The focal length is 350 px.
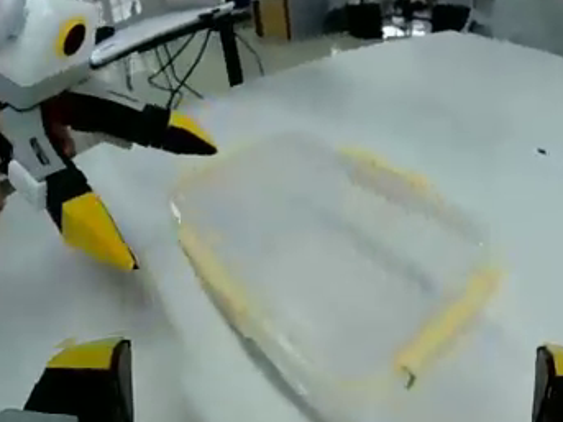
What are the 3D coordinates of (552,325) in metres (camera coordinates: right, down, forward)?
(0.164, 0.075, 0.158)

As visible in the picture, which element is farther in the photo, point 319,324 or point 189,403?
point 319,324

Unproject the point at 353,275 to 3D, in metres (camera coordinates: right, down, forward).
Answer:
(0.048, 0.044, 0.230)

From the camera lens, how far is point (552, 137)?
12.83 inches

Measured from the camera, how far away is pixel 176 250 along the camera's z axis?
0.920ft

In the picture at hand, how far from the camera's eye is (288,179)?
1.096 feet

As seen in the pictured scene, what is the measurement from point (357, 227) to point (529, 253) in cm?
13.6

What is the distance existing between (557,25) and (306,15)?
4.430 meters

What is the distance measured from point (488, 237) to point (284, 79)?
1.600ft

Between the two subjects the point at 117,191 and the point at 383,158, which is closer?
the point at 383,158

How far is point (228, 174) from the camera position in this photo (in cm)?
36.1

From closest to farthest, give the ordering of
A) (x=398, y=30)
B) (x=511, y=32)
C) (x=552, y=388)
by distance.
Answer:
(x=552, y=388), (x=511, y=32), (x=398, y=30)

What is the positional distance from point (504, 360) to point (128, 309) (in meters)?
0.252

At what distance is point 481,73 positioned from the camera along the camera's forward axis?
0.537 metres

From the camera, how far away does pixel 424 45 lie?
751mm

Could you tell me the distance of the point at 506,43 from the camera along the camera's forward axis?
0.749 m

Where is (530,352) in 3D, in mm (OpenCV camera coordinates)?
(141, 85, 151)

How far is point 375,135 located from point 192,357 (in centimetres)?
30.4

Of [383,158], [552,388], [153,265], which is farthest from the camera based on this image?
[383,158]

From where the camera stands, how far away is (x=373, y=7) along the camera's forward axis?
4146 mm

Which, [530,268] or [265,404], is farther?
[530,268]

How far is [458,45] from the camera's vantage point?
2.411 feet

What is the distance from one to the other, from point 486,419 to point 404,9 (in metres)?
5.565
